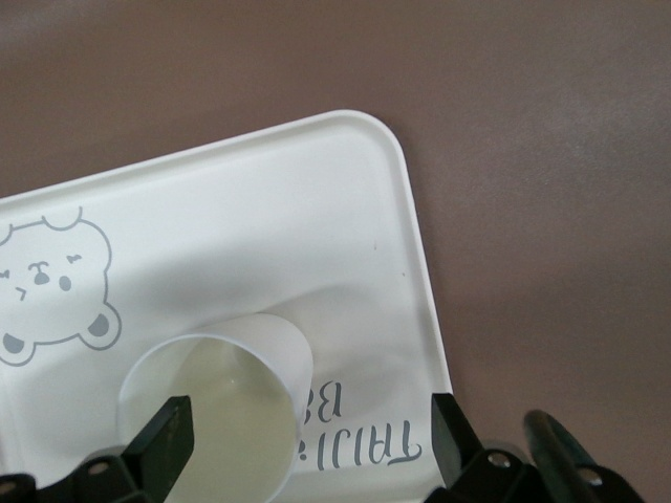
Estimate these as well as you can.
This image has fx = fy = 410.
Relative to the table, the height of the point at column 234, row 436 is 0.044 m.
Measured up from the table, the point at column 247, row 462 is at 0.062 m.
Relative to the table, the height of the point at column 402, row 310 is 0.000 m.
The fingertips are 0.075 m off the table.
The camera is 0.232 m above the table.
